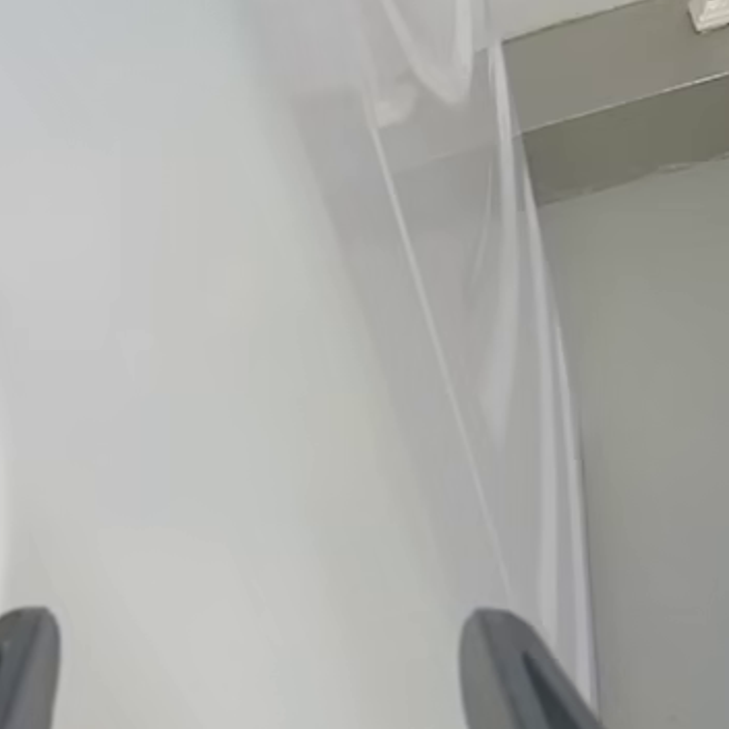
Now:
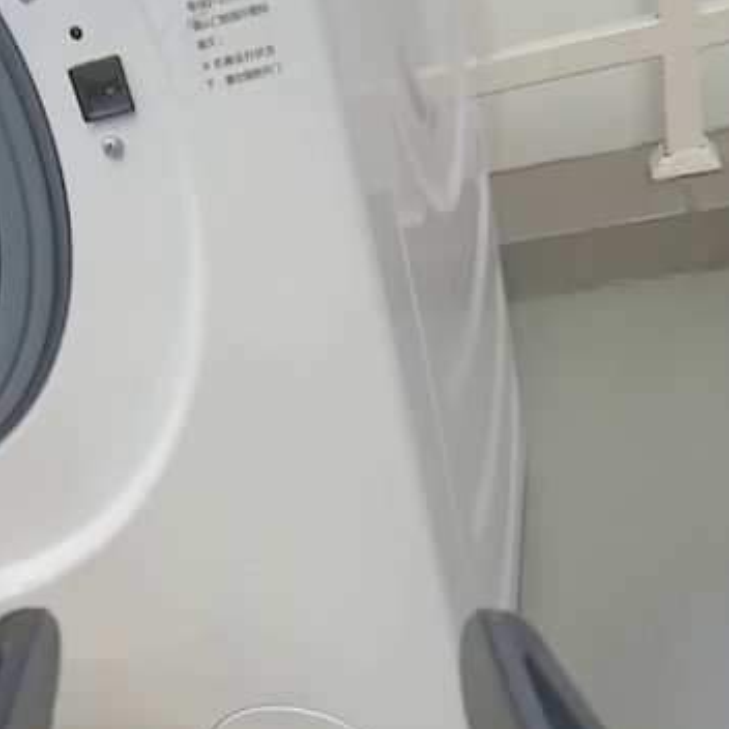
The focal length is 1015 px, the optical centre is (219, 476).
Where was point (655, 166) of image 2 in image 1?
[698, 13]
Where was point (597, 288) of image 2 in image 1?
[637, 181]
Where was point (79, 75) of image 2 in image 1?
out of view
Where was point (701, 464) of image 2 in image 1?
out of view
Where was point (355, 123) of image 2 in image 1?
out of view
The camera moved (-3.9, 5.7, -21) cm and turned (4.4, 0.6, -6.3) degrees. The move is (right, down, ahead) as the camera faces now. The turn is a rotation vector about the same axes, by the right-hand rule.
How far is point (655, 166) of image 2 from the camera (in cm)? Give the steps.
Same point in image 1: (698, 13)
Lens distortion: too large to triangulate
Depth ≈ 105.5 cm
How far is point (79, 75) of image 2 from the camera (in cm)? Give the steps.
Same point in image 1: out of view, so can't triangulate
Depth ≈ 38.0 cm
